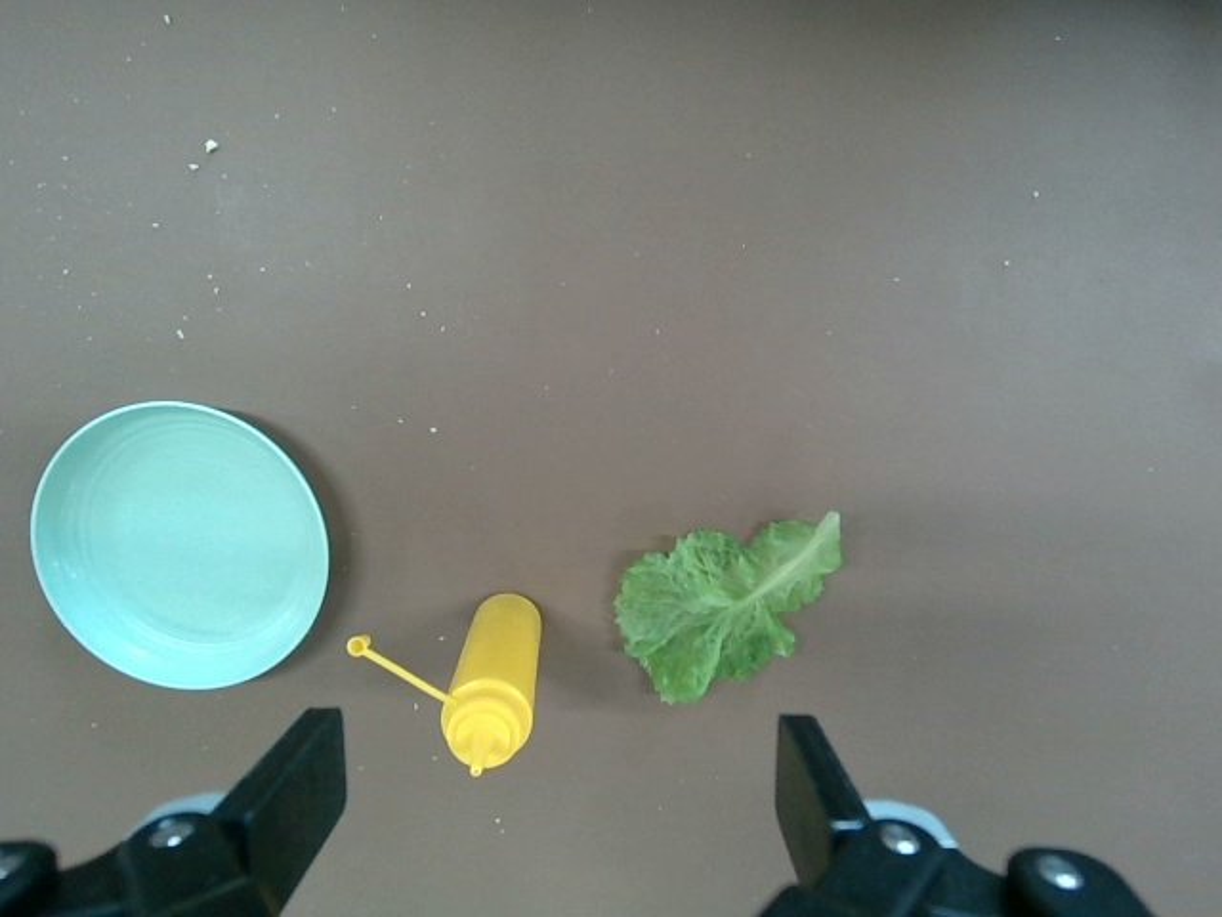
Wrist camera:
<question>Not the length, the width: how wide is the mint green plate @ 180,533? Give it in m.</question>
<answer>Maybe 0.199 m.</answer>
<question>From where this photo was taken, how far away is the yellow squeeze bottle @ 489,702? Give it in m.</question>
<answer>The depth is 0.374 m.</answer>
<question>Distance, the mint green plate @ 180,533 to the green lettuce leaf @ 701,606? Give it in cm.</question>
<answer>~36.3 cm</answer>
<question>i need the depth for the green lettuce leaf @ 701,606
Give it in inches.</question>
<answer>Depth: 19.7 in.</answer>
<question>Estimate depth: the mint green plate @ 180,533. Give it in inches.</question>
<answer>Its depth is about 20.0 in.</answer>
